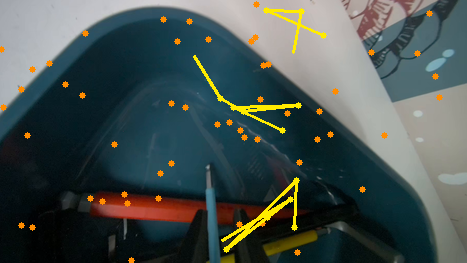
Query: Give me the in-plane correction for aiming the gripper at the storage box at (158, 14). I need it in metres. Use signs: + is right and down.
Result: -0.03, -0.09
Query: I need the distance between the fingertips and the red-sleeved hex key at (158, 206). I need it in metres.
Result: 0.05
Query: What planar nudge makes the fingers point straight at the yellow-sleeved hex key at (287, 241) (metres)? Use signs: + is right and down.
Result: 0.05, 0.05
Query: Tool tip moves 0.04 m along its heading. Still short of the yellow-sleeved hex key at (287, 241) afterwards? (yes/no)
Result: No.
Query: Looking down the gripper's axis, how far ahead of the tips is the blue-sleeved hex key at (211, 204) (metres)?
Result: 0.01
